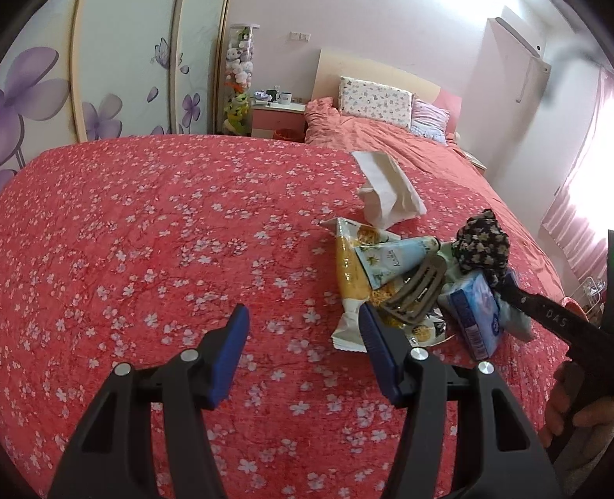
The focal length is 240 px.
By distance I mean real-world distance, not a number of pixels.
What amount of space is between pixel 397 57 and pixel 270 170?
218.9 cm

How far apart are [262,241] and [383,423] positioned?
17.4cm

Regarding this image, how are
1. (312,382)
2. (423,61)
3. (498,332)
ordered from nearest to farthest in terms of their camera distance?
(312,382) < (498,332) < (423,61)

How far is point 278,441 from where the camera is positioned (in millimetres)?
103

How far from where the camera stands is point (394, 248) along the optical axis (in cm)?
20.4

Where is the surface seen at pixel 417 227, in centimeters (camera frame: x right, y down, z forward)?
(13.8, -2.8, 27.8)

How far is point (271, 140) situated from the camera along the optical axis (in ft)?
1.26

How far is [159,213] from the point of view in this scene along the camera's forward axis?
0.697 feet

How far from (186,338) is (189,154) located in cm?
28.1

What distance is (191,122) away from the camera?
4.727 ft

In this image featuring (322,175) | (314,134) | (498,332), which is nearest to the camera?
(498,332)

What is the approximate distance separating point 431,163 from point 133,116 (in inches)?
66.97

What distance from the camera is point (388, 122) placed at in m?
1.69

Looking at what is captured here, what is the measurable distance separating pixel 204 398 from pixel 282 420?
0.258ft

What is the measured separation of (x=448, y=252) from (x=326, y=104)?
1.75m

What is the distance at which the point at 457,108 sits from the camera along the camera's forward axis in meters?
1.74

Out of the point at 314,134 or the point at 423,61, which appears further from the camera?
the point at 423,61

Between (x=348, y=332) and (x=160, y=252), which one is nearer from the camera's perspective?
(x=348, y=332)

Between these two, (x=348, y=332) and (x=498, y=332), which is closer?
(x=348, y=332)

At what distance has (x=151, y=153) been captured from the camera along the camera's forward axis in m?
0.30

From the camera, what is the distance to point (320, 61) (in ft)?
5.03

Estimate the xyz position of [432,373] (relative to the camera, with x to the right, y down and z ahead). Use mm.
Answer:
(41, 40, 62)

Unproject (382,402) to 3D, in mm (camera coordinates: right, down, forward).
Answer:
(50, 101, 129)
